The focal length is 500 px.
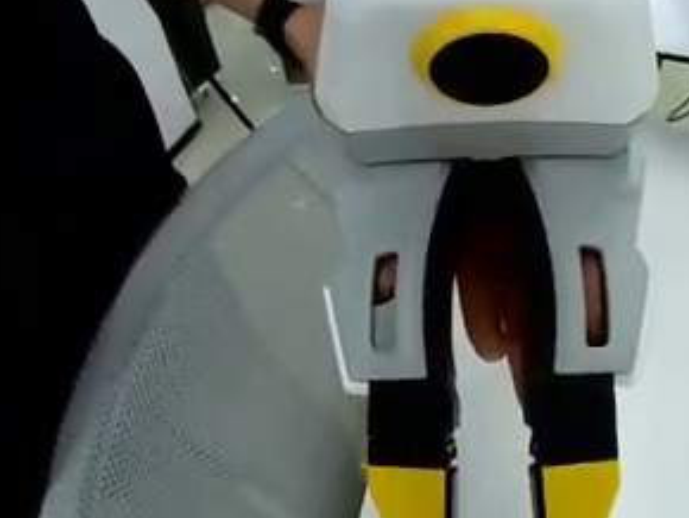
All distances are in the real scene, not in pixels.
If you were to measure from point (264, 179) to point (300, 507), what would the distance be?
23.6cm

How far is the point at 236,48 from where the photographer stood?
3.236m

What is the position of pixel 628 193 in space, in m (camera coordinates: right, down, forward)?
(0.072, -0.020, 0.116)

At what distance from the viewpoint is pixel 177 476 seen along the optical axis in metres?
0.276

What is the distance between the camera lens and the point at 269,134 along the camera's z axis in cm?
34.9

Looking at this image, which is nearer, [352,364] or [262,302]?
[352,364]

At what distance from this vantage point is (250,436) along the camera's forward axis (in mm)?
333

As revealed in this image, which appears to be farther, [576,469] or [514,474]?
[514,474]

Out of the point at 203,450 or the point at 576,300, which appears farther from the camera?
the point at 203,450

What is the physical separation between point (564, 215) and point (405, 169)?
0.044 meters

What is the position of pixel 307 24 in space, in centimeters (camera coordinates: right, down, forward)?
(-2.2, -9.9, 19.9)

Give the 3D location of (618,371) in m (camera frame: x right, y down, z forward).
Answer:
(0.067, 0.026, 0.108)

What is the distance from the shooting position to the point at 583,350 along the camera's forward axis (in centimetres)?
11.2

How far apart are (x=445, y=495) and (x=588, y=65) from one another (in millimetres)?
104

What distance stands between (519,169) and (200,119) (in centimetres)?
274.2

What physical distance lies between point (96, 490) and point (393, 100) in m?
0.229

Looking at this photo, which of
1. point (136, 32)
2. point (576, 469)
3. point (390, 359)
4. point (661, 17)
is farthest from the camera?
point (136, 32)

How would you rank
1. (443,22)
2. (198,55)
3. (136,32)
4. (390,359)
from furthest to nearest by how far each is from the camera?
(198,55), (136,32), (390,359), (443,22)

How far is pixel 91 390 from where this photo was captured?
0.236m

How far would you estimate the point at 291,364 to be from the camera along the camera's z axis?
0.371 meters

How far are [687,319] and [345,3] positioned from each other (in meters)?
0.367

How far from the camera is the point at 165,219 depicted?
299 millimetres

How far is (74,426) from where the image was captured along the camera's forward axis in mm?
221
